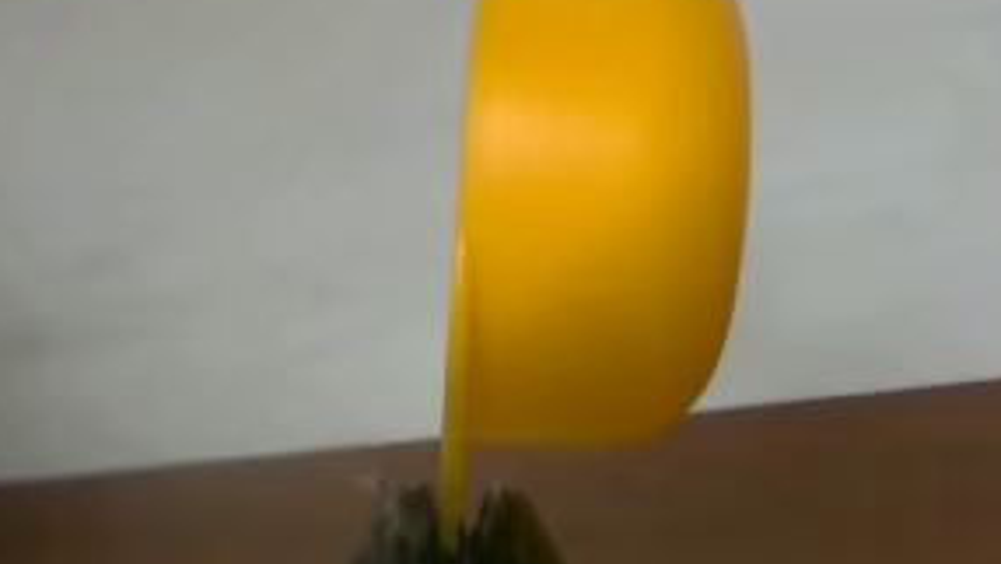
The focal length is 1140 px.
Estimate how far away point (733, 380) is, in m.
0.574
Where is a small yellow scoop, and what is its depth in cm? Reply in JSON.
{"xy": [603, 162], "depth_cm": 10.0}
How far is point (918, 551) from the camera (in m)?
0.464
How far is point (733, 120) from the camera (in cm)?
10.6
